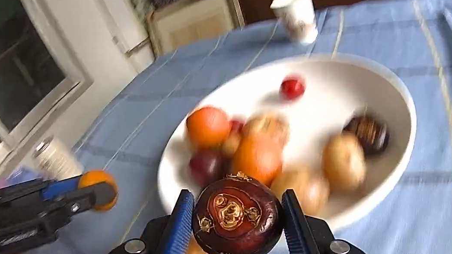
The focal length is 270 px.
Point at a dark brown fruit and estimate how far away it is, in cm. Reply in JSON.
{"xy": [237, 216], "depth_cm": 10.9}
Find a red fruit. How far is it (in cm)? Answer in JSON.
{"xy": [293, 87], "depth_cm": 30.3}
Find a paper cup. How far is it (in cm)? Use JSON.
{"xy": [293, 7], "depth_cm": 41.4}
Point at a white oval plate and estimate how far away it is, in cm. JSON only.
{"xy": [345, 83], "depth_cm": 28.8}
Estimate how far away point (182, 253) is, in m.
0.091
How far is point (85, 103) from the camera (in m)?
1.310
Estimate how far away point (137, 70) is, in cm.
158.6
